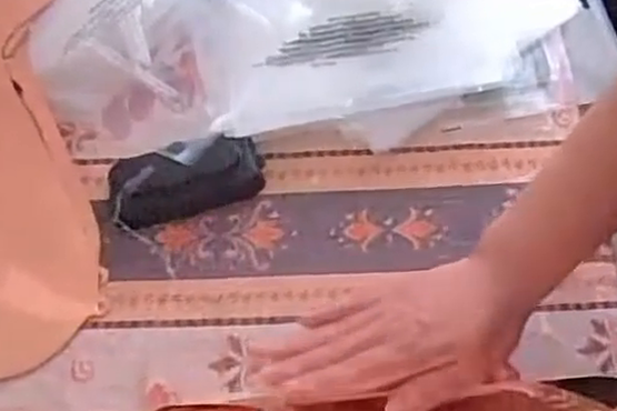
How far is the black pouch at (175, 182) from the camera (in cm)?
55.0
